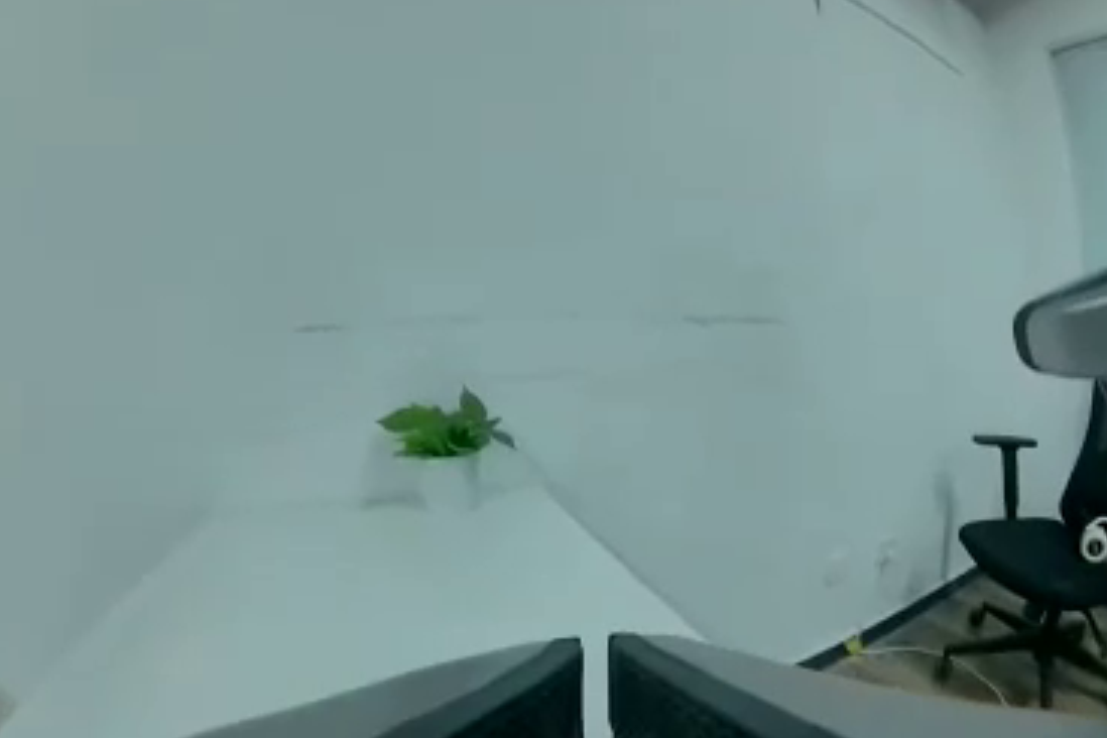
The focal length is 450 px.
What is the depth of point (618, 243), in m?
0.859
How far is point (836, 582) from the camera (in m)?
1.235
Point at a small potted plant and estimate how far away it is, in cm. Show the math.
Location: (440, 437)
Edges: (432, 406), (479, 491)
Span in pixels = √((479 − 432)² + (491 − 406)²) = 97 px
Actual span ≈ 15.5 cm
Distance = focal length × actual span / span in pixels = 450 × 15.5 / 97 = 71.9 cm
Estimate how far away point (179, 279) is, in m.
0.600
